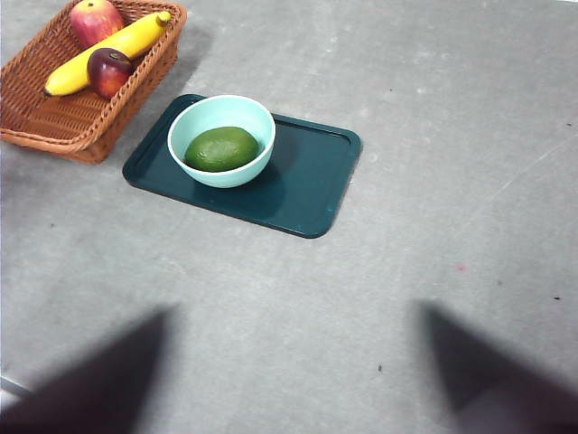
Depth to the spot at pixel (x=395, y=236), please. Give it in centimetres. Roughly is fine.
approx. 44 centimetres

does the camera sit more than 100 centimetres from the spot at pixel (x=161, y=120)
nope

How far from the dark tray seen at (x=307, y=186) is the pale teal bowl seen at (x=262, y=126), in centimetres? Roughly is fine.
approx. 9 centimetres

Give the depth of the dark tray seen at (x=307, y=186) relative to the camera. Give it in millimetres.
approx. 480 millimetres

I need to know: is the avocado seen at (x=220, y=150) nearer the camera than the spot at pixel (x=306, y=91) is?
yep

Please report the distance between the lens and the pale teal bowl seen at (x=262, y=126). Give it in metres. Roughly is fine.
approx. 0.47 metres

